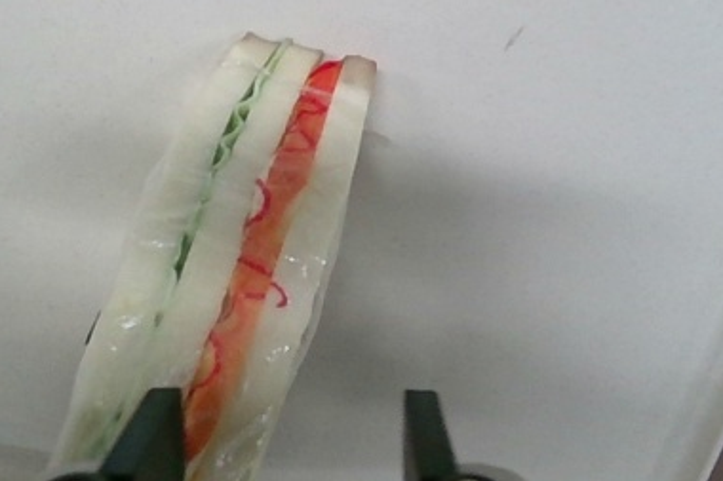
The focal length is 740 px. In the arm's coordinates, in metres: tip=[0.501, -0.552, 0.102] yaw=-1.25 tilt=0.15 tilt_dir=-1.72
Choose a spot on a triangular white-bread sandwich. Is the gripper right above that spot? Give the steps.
Triangular white-bread sandwich: pixel (208, 316)
Spot straight below the gripper: (294, 408)
Error right in the image ≈ -0.018 m
Error up in the image ≈ 0.021 m
Image right, in the arm's axes = (cos(yaw), sin(yaw)) = (cos(-1.25), sin(-1.25)) = (0.315, -0.949)
Image up, in the arm's axes = (-sin(yaw), cos(yaw)) = (0.949, 0.315)
Move = error right · image right + error up · image up = -0.018 · (0.315, -0.949) + 0.021 · (0.949, 0.315) = (0.014, 0.024) m
Target = tip + move = (0.501, -0.552) + (0.014, 0.024) = (0.515, -0.528) m
Length of the move = √(0.014² + 0.024²) = 0.028 m
Lined up (within 0.02 m)? 0.028 ≥ 0.02, so no
